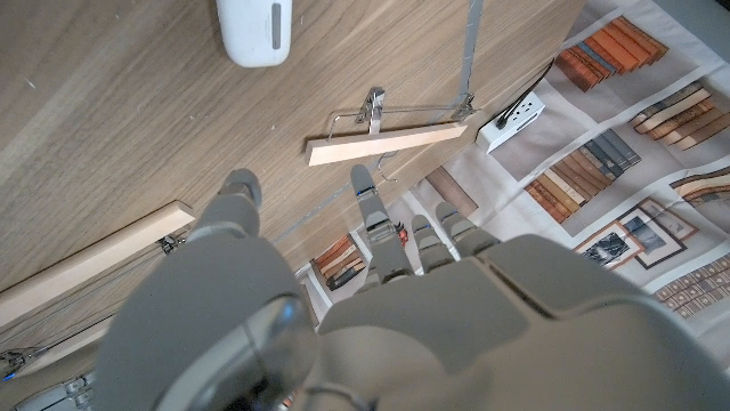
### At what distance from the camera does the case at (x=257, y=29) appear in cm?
15.8 cm.

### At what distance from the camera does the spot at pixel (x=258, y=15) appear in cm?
15.3 cm.

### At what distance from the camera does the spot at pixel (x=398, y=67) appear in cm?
28.5 cm.

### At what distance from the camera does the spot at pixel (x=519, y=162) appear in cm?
61.6 cm.

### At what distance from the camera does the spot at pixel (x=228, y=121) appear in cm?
22.7 cm.

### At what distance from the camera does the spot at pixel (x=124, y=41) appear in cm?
14.7 cm.

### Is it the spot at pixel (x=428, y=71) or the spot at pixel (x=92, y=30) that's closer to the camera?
The spot at pixel (x=92, y=30).

